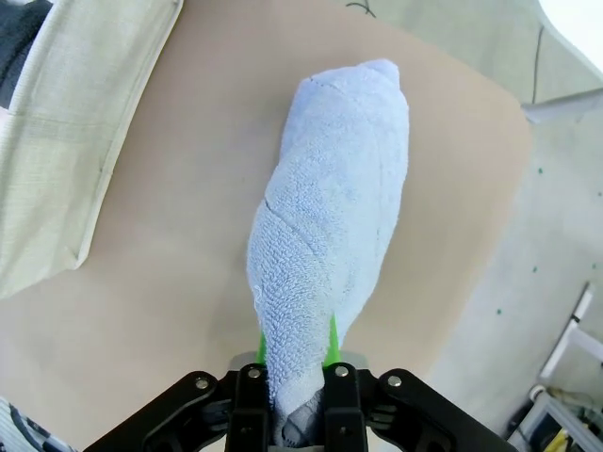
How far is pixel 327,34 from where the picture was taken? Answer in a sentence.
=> Its depth is about 24.9 cm.
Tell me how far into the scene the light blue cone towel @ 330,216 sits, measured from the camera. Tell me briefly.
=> 16.1 cm from the camera.
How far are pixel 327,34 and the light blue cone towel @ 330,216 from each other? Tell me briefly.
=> ~17.9 cm
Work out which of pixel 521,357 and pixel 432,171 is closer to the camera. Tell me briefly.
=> Pixel 432,171, I think.
